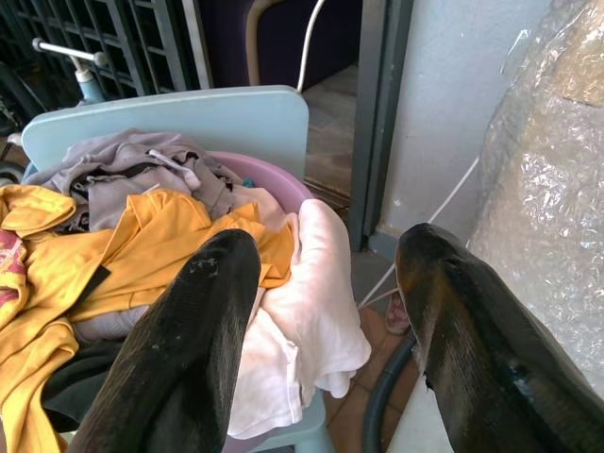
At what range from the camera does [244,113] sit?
1.690 feet

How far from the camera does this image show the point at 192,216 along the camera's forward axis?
360 millimetres

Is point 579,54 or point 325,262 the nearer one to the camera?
point 579,54

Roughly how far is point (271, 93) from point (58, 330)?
1.198 feet

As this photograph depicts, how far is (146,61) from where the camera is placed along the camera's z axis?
1.233 meters

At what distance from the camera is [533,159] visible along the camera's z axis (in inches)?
8.63

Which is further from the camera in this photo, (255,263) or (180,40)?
(180,40)

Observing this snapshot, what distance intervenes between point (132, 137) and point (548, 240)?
1.431 ft

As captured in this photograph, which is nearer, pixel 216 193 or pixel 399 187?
pixel 216 193

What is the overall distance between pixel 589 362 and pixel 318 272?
0.683 ft

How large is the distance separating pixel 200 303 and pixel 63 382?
0.255 m

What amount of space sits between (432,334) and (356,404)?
87.0 centimetres

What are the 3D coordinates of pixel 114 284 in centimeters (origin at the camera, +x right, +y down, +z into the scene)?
(-14.9, 4.8, 30.5)

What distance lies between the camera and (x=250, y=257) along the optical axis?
3.90 inches

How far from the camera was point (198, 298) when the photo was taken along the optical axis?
0.219ft

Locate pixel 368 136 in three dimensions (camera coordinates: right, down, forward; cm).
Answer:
(15.5, -20.4, 88.7)

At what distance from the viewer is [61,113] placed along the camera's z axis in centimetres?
49.3

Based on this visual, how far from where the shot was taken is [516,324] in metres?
0.063

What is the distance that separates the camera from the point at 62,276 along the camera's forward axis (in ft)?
1.002

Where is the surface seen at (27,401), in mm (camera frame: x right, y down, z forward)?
(-180, 117, 252)

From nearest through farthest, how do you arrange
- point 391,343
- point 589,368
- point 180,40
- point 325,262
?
point 589,368, point 325,262, point 391,343, point 180,40

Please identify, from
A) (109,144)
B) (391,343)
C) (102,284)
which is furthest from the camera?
(391,343)

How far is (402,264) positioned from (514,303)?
3.6 centimetres
